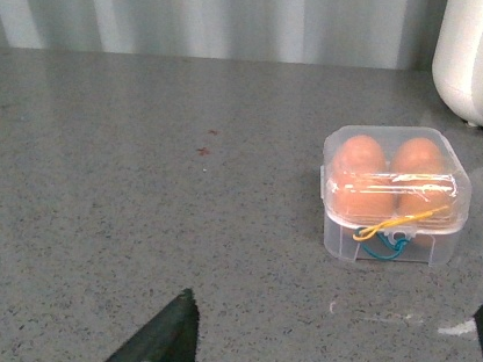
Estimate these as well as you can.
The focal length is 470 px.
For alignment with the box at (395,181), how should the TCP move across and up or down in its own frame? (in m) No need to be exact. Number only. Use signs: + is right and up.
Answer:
[0.06, -0.07]
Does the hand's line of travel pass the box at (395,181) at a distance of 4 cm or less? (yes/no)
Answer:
no
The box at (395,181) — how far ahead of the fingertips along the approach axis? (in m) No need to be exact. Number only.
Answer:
0.20
